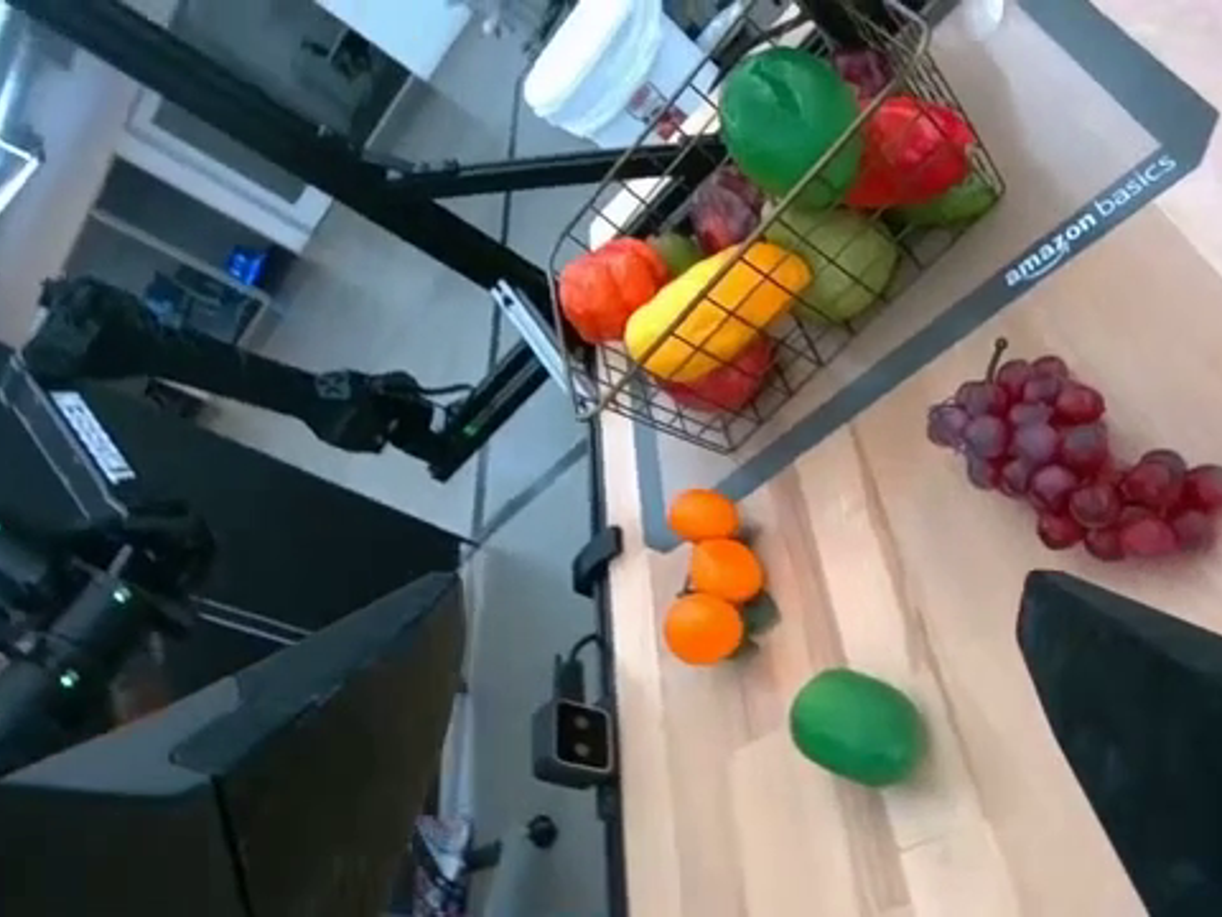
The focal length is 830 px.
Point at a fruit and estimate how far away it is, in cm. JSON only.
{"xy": [856, 727], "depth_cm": 35.9}
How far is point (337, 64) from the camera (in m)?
5.143
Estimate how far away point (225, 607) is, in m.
2.114
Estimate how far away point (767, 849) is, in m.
0.418
